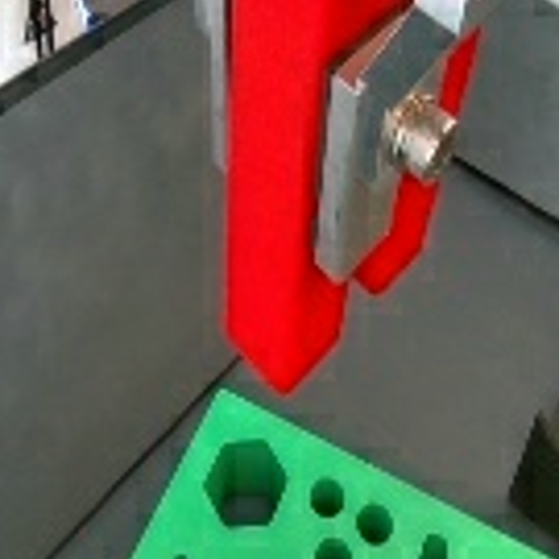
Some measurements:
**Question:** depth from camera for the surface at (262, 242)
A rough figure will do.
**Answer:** 15cm.

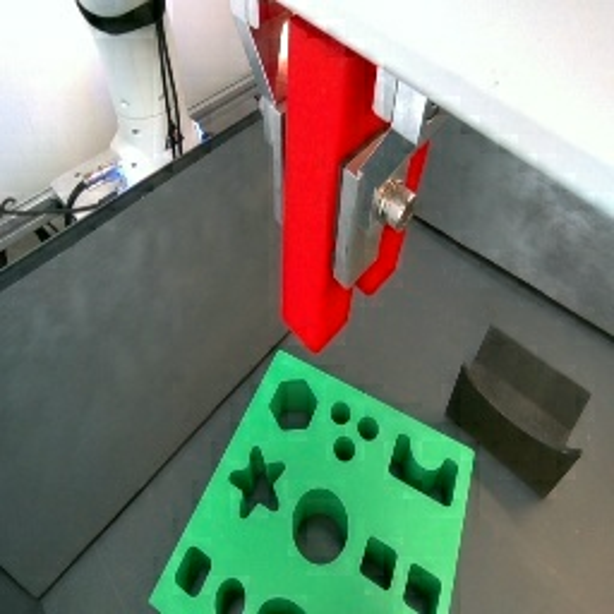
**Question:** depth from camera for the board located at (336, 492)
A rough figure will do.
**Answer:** 36cm.

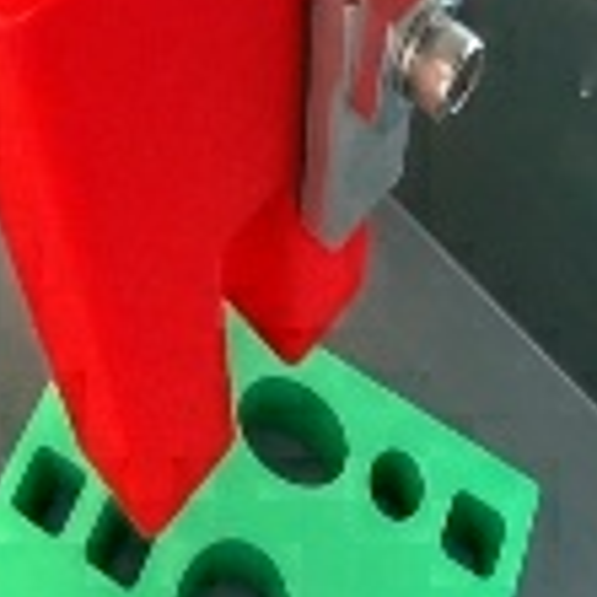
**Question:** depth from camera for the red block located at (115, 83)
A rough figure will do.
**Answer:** 10cm.

